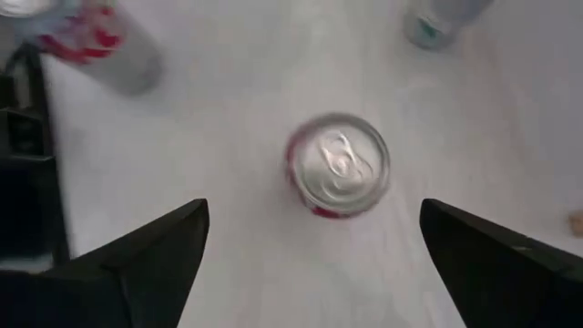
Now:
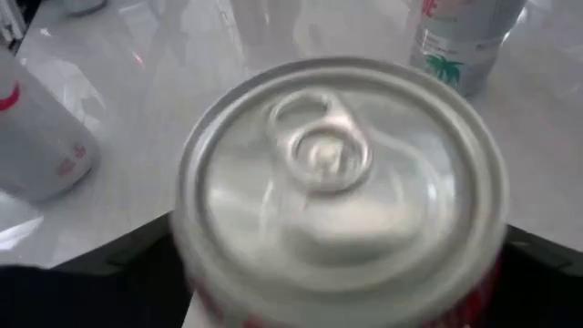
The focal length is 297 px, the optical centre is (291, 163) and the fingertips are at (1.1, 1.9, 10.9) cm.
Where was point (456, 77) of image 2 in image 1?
[433, 38]
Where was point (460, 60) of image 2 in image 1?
[438, 29]
